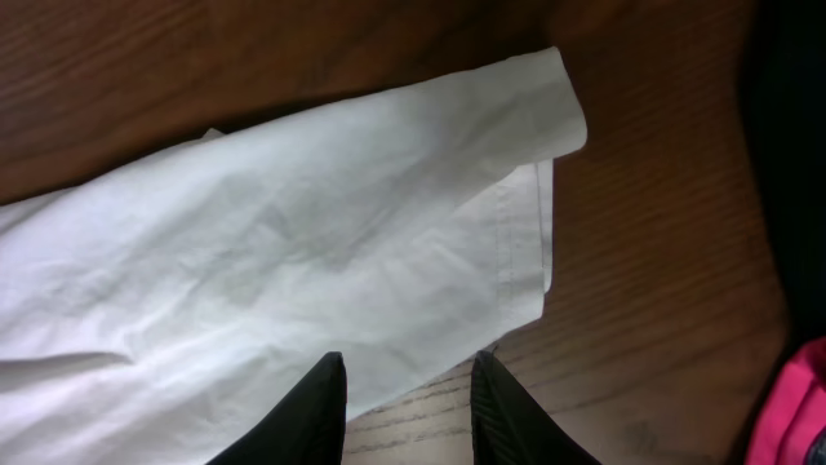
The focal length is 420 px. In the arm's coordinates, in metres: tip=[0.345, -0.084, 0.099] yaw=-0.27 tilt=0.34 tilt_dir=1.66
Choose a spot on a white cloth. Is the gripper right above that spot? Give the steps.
White cloth: at (333, 230)
Where the gripper would land: (438, 277)
Offset right in the picture ≈ -0.052 m
Offset up in the picture ≈ 0.022 m
Picture right, in the arm's axes = (cos(yaw), sin(yaw)) = (cos(-0.27), sin(-0.27)) = (0.964, -0.267)
Picture up, in the arm's axes = (-sin(yaw), cos(yaw)) = (0.267, 0.964)
Move = offset right × picture right + offset up × picture up = -0.052 × (0.964, -0.267) + 0.022 × (0.267, 0.964) = (-0.044, 0.035) m
New position = tip + move = (0.345, -0.084) + (-0.044, 0.035) = (0.301, -0.049) m
Distance to move = √((-0.044)² + 0.035²) = 0.056 m
Lined up (within 0.02 m)? 0.056 ≥ 0.02, so no
